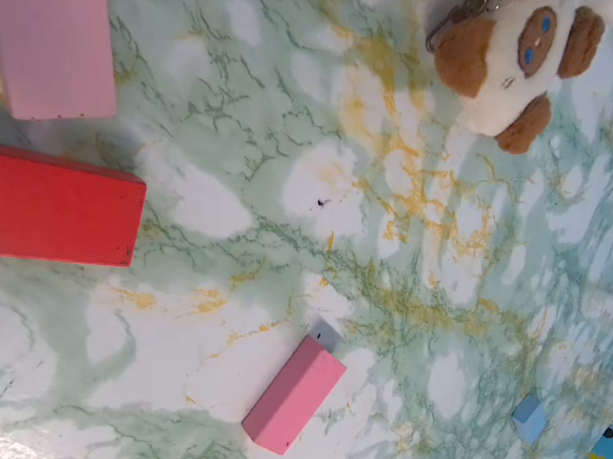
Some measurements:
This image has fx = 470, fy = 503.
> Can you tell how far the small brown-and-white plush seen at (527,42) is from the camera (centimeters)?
22.3 cm.
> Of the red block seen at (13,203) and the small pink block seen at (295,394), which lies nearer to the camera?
The red block.
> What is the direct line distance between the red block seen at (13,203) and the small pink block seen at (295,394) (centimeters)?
17.3 cm.
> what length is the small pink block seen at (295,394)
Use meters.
0.062 m.
